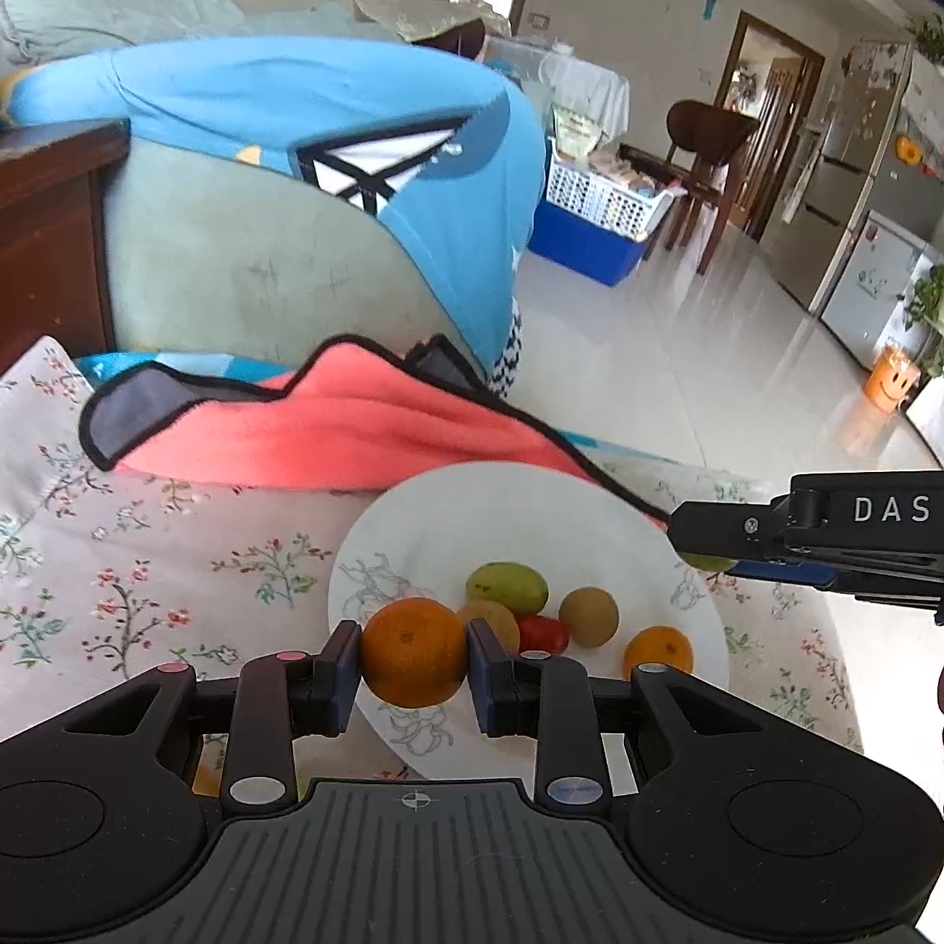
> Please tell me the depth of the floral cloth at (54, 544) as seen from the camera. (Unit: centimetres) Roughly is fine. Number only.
24
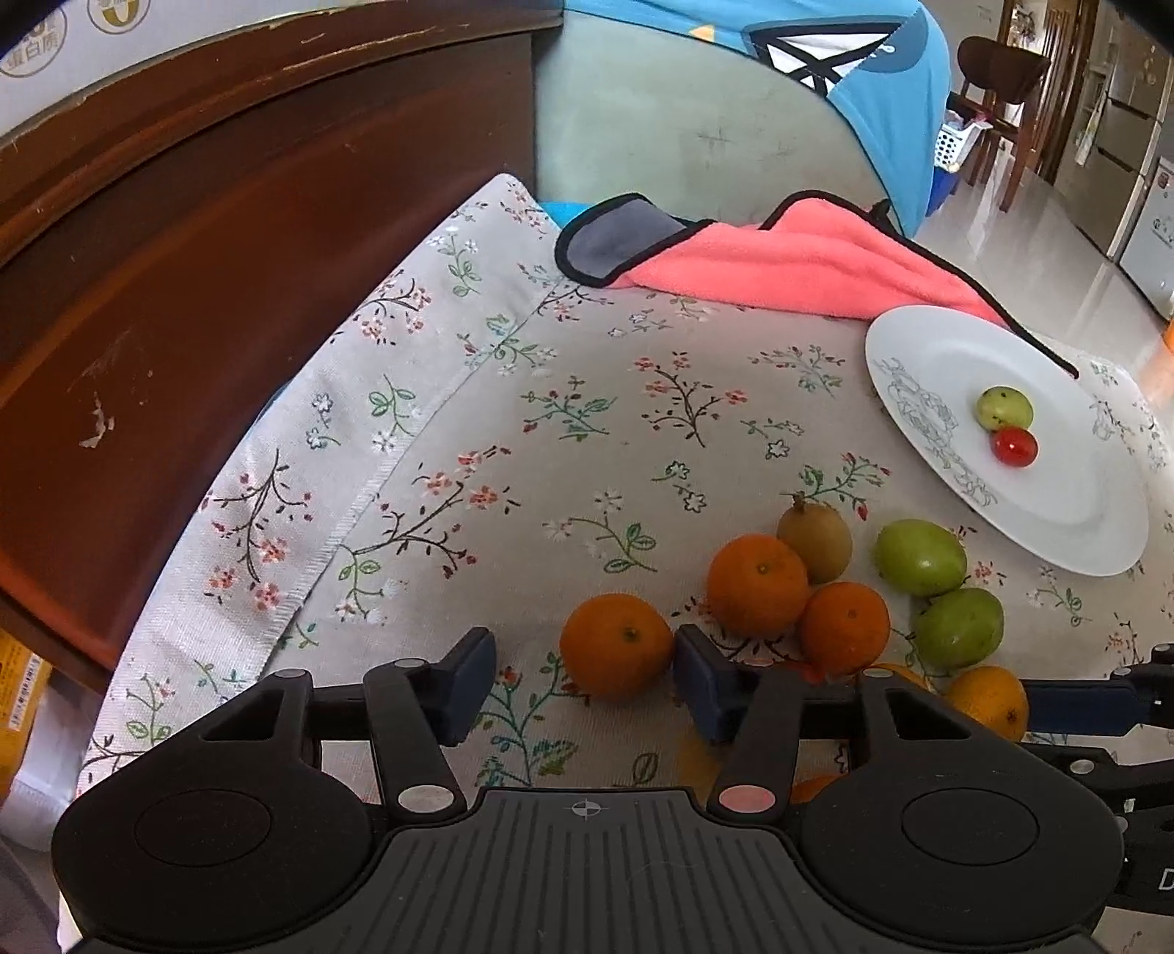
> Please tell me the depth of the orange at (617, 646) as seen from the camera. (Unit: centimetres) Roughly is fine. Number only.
14
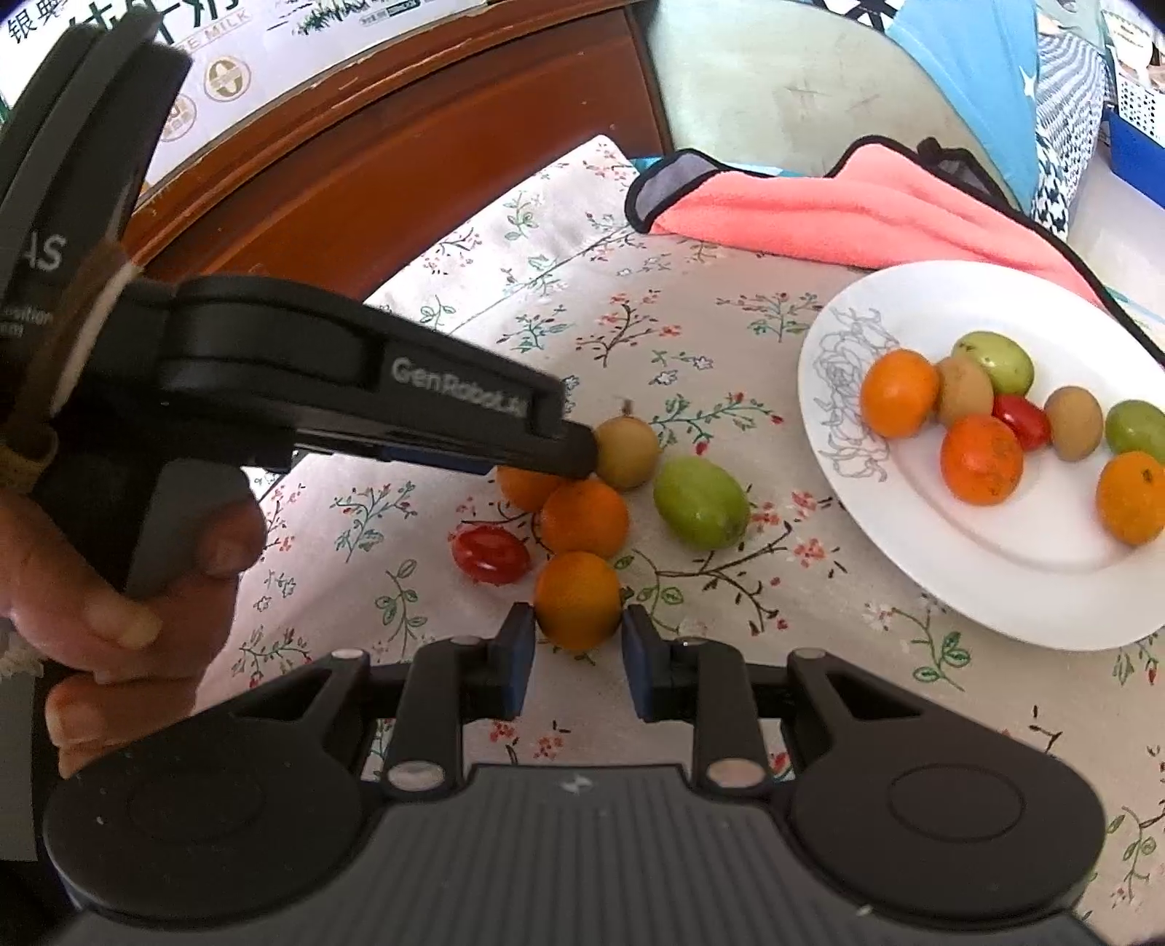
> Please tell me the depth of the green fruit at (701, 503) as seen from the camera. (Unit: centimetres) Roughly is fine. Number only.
17
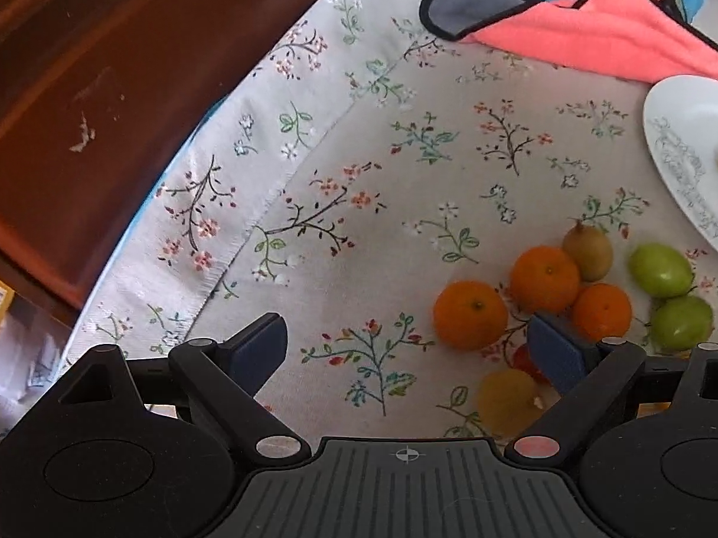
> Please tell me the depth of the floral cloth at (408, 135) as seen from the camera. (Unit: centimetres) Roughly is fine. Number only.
26
